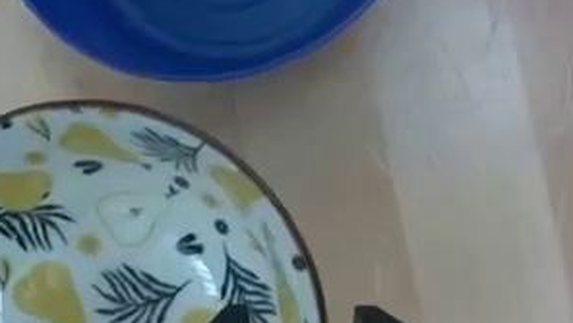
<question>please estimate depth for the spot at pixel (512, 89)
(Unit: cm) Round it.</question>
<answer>Around 19 cm</answer>
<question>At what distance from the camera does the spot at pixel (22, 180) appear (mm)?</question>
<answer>Around 161 mm</answer>
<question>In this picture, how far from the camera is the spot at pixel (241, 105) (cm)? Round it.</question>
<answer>Around 20 cm</answer>
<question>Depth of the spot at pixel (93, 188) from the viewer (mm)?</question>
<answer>Around 166 mm</answer>
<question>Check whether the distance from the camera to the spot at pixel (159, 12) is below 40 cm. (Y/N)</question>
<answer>Y</answer>
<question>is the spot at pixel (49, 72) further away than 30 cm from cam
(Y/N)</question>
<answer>N</answer>
